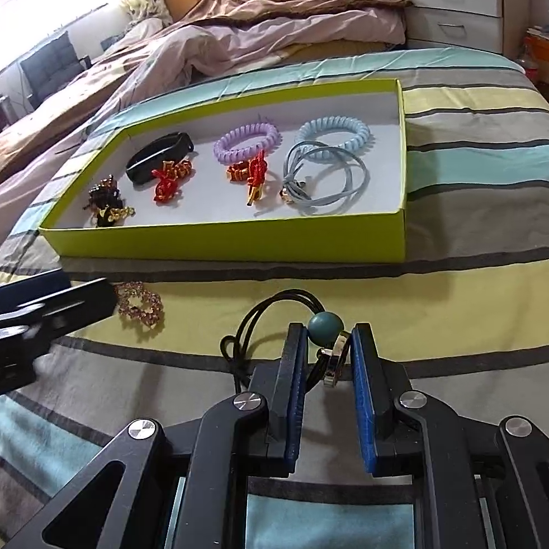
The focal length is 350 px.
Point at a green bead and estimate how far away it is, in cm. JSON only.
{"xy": [325, 326], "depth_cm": 11.5}
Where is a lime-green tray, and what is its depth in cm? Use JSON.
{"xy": [228, 244], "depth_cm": 17.1}
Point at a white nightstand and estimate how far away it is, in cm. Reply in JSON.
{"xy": [462, 6], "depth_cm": 87.3}
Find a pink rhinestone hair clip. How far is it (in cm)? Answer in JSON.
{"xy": [138, 305], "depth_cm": 17.7}
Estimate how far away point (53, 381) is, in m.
0.149
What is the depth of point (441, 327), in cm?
13.8
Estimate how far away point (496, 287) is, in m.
0.143
